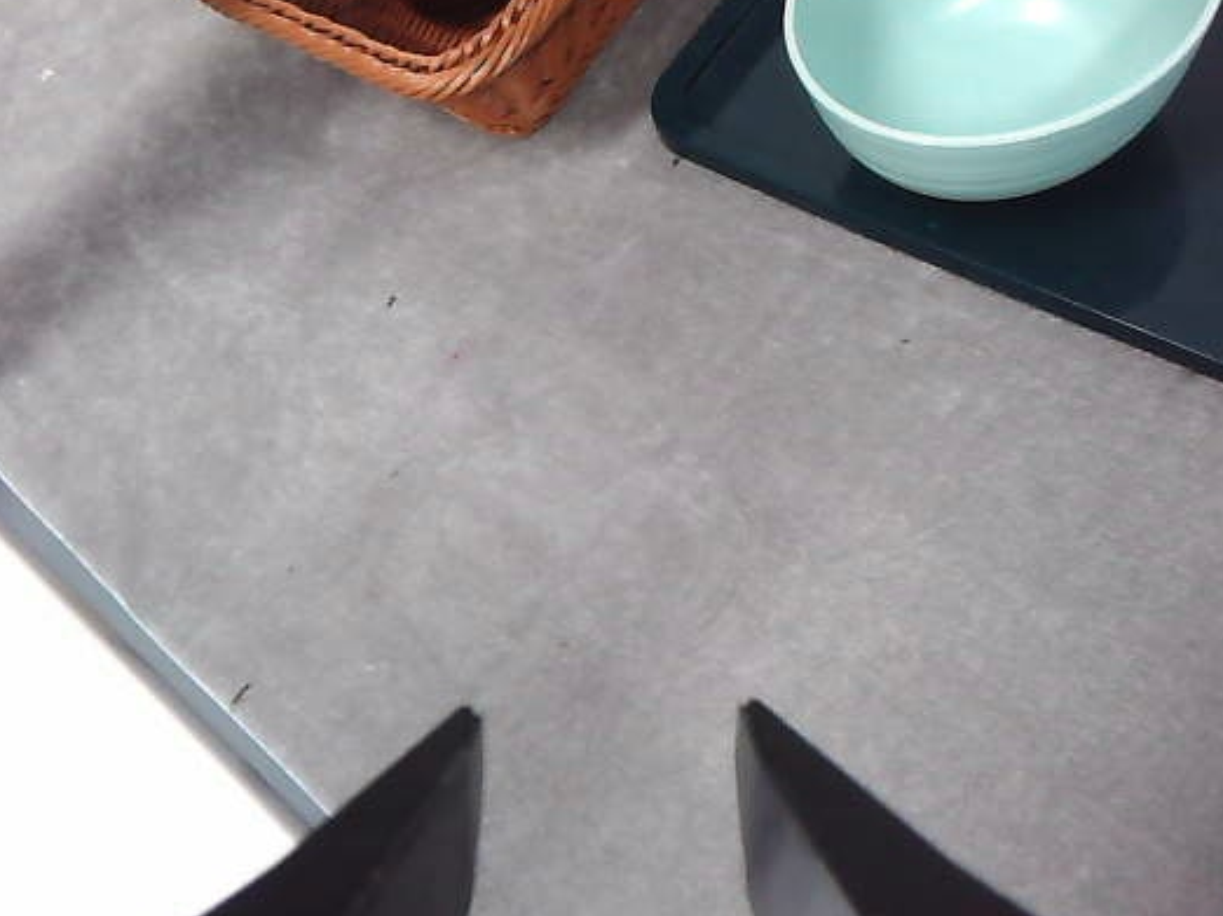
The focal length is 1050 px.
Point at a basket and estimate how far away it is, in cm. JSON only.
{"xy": [504, 69], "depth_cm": 36.3}
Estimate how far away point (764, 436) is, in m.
0.336
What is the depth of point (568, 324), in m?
0.382
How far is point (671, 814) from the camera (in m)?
0.297
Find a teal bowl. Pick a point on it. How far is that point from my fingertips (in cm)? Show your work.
Where the fingertips would meet: pixel (612, 739), depth: about 12.3 cm
Teal bowl: pixel (985, 62), depth: about 36.3 cm
Ahead = object depth - fingertip depth = 36.3 - 12.3 = 24.0 cm
Right of the fingertips: about 12.9 cm
Down from the fingertips: about -17.5 cm
Total distance = sqrt(ahead^2 + right^2 + down^2) = sqrt(24.0^2 + 12.9^2 + (-17.5)^2) = 32.4 cm
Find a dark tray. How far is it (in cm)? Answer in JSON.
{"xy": [1186, 249], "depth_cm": 31.3}
